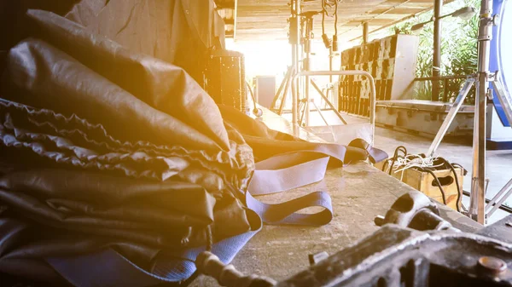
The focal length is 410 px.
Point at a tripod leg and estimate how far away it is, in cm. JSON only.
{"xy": [450, 117], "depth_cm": 284.2}
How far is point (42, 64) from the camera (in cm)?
127.3
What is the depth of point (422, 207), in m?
1.19
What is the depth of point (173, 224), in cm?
128.2
